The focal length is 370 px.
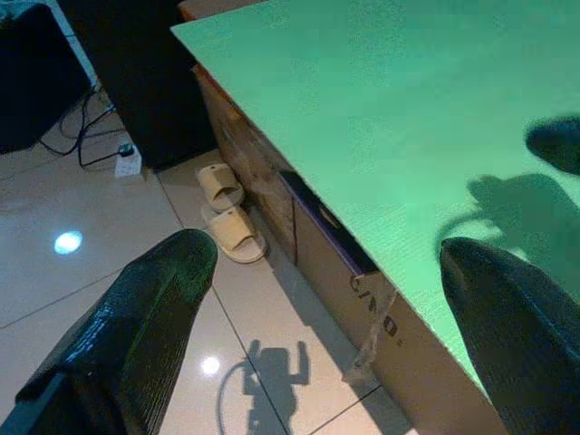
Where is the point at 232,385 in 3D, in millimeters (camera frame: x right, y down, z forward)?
(-123, 345, 759)

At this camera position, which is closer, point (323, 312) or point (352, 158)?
point (352, 158)

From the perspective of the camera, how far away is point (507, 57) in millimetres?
393

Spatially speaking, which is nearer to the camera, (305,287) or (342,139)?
(342,139)

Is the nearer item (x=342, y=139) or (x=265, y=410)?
(x=342, y=139)

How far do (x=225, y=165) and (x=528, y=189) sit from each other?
79.6cm

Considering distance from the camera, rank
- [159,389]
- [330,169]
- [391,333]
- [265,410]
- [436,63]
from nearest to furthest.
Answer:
[159,389] → [330,169] → [436,63] → [391,333] → [265,410]

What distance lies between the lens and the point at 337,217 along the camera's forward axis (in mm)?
267

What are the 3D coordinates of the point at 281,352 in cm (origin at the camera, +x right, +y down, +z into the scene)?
(-2.4, 28.6, 78.8)

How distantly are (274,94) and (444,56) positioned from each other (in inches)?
7.56

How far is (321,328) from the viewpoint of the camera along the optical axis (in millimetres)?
808

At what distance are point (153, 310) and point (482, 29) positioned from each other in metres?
0.50

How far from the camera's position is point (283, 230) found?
836 mm

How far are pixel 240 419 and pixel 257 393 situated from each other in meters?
0.06

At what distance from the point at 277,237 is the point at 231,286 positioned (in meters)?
0.16

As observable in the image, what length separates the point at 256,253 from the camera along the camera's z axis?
2.921 feet

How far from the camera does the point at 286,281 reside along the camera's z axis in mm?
870

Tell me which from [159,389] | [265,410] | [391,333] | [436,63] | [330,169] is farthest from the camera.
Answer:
[265,410]

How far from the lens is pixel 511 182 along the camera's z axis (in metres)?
0.28

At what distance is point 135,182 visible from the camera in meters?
1.07

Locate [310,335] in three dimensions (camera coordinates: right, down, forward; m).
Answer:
(0.038, 0.256, 0.802)

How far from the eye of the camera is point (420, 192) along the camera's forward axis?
0.28 m

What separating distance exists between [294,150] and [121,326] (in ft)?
0.84
